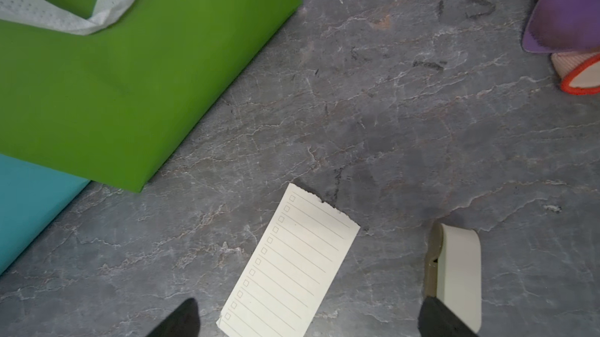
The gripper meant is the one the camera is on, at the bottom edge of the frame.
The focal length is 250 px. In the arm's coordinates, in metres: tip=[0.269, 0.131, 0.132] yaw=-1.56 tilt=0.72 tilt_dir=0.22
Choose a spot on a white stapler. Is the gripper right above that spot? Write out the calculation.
White stapler: at (458, 271)
Going straight down, the gripper lands at: (335, 271)
Error right in the picture ≈ 0.083 m
Error up in the picture ≈ 0.006 m
Picture right, in the arm's axes = (cos(yaw), sin(yaw)) = (cos(-1.56), sin(-1.56)) = (0.011, -1.000)
Picture up, in the arm's axes = (-sin(yaw), cos(yaw)) = (1.000, 0.011)
Move = error right × picture right + error up × picture up = 0.083 × (0.011, -1.000) + 0.006 × (1.000, 0.011) = (0.007, -0.083) m
Target = tip + move = (0.269, 0.131) + (0.007, -0.083) = (0.276, 0.048) m
Distance to move = √(0.007² + (-0.083)²) = 0.083 m
Lined up (within 0.02 m)? 0.083 ≥ 0.02, so no
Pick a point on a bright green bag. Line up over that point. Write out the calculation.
Bright green bag: at (100, 87)
Going straight down, the gripper lands at: (335, 271)
Error right in the picture ≈ -0.147 m
Error up in the picture ≈ 0.115 m
Picture right, in the arm's axes = (cos(yaw), sin(yaw)) = (cos(-1.56), sin(-1.56)) = (0.011, -1.000)
Picture up, in the arm's axes = (-sin(yaw), cos(yaw)) = (1.000, 0.011)
Move = error right × picture right + error up × picture up = -0.147 × (0.011, -1.000) + 0.115 × (1.000, 0.011) = (0.113, 0.148) m
Target = tip + move = (0.269, 0.131) + (0.113, 0.148) = (0.382, 0.279) m
Distance to move = √(0.113² + 0.148²) = 0.186 m
Lined up already (within 0.02 m)? 0.186 ≥ 0.02, so no
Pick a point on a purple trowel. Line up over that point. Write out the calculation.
Purple trowel: at (592, 9)
Going straight down, the gripper lands at: (335, 271)
Error right in the picture ≈ 0.211 m
Error up in the picture ≈ 0.195 m
Picture right, in the arm's axes = (cos(yaw), sin(yaw)) = (cos(-1.56), sin(-1.56)) = (0.011, -1.000)
Picture up, in the arm's axes = (-sin(yaw), cos(yaw)) = (1.000, 0.011)
Move = error right × picture right + error up × picture up = 0.211 × (0.011, -1.000) + 0.195 × (1.000, 0.011) = (0.197, -0.209) m
Target = tip + move = (0.269, 0.131) + (0.197, -0.209) = (0.466, -0.078) m
Distance to move = √(0.197² + (-0.209)²) = 0.287 m
Lined up already (within 0.02 m)? 0.287 ≥ 0.02, so no
